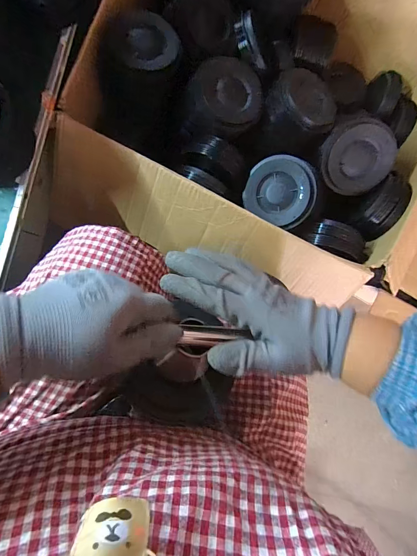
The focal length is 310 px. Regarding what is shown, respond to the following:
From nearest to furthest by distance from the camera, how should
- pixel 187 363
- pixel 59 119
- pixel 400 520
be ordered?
pixel 187 363 < pixel 59 119 < pixel 400 520

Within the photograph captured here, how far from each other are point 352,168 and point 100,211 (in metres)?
0.45

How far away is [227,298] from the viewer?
256 mm

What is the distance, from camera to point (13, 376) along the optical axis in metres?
0.19

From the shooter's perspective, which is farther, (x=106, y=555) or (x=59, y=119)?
(x=59, y=119)

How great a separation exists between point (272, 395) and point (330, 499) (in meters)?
1.19

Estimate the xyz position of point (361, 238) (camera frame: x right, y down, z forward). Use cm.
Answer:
(27.3, -7.0, 55.8)

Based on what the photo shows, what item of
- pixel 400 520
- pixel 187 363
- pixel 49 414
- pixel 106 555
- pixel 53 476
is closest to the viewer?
pixel 106 555

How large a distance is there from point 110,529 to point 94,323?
0.11 metres

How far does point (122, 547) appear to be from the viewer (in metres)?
0.15

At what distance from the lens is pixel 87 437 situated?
0.25 metres

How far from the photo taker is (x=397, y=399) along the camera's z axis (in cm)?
23.3

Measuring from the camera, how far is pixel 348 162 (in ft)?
1.77

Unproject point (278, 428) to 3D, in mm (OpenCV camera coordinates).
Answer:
(82, 175, 365)

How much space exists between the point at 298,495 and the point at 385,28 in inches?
31.50

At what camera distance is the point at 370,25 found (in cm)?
61.9

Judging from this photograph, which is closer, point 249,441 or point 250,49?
point 249,441

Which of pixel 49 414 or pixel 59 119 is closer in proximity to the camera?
pixel 49 414

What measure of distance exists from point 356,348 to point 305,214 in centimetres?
31.9

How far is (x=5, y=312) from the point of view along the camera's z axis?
195mm

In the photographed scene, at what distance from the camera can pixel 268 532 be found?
0.598 ft

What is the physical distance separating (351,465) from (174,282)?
1343mm

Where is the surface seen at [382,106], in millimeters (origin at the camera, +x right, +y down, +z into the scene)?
(360, -356, 652)
